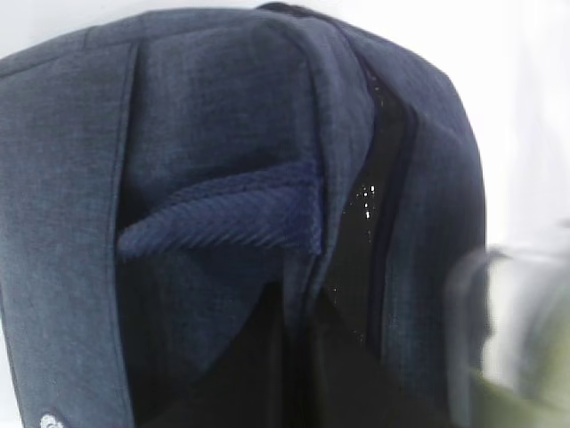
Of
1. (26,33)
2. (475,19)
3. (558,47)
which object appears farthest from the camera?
(558,47)

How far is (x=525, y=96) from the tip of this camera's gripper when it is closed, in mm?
462

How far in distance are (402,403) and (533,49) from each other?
52.3 centimetres

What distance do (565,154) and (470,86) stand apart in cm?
18.6

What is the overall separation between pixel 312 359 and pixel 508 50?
0.477 meters

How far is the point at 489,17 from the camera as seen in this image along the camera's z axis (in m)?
0.441

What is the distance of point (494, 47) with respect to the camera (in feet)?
1.465

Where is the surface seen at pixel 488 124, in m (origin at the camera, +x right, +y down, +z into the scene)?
(0.207, -0.076, 0.449)

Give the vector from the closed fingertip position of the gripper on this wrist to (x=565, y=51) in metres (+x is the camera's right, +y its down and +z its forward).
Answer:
(0.322, -0.203, 0.391)

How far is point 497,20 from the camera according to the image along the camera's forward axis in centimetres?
44.7

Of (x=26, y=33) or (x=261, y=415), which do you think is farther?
(x=26, y=33)

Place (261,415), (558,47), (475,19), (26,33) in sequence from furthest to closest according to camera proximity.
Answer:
1. (558,47)
2. (475,19)
3. (26,33)
4. (261,415)

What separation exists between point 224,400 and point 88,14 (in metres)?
0.259

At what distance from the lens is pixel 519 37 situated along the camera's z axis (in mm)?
467

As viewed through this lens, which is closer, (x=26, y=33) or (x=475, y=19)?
(x=26, y=33)

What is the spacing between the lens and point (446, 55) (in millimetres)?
414

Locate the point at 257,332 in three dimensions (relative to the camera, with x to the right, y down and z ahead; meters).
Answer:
(-0.006, 0.027, 0.090)

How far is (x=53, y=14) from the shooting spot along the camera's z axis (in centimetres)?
24.9

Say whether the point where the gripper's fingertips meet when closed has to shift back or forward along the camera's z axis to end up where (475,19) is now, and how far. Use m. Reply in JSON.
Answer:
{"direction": "forward", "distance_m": 0.309}

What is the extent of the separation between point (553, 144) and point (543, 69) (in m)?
0.086

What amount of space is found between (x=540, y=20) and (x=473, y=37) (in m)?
0.118

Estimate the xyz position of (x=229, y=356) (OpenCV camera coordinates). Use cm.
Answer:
(-1.0, 2.9, 8.2)

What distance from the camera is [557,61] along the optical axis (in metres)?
0.505

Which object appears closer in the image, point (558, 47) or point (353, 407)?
point (353, 407)

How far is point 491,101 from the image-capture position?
1.473ft

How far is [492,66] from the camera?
445 mm

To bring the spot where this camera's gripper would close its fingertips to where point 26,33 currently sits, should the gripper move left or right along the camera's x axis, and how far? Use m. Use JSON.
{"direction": "left", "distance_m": 0.144}
